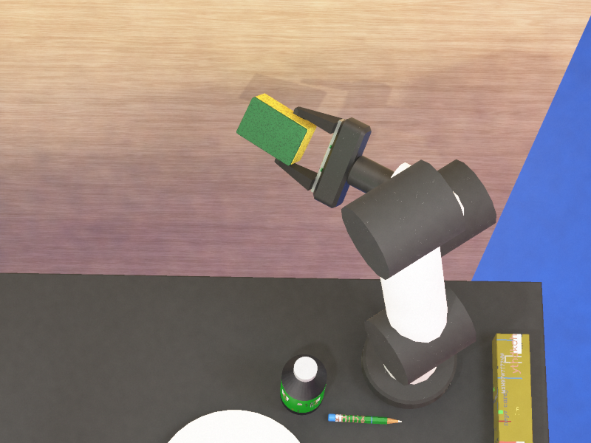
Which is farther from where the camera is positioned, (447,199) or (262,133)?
(262,133)

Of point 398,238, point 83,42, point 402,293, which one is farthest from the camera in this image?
point 83,42

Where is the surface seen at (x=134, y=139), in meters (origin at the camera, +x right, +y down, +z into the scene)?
(-0.240, -0.122, 2.352)

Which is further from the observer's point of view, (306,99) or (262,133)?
(306,99)

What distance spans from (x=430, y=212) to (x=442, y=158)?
659 mm

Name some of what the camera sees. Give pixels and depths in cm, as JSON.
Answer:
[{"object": "pencil", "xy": [361, 419], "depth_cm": 212.1}, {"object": "sponge", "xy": [275, 129], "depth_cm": 205.2}]

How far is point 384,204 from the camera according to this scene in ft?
5.78

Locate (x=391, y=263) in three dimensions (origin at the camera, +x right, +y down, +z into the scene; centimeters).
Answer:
(10.7, 4.7, 175.9)

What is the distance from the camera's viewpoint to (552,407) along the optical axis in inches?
118.41

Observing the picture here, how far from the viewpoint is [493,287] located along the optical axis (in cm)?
220.0

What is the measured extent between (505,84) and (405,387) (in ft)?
1.43

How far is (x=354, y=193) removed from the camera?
8.379 ft

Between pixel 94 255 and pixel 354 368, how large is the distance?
85.1 cm

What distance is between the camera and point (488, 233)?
2.73m

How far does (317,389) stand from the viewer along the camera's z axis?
203.6cm

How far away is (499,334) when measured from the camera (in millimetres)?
2133

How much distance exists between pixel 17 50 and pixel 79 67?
9.0cm

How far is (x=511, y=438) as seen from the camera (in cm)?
208.5
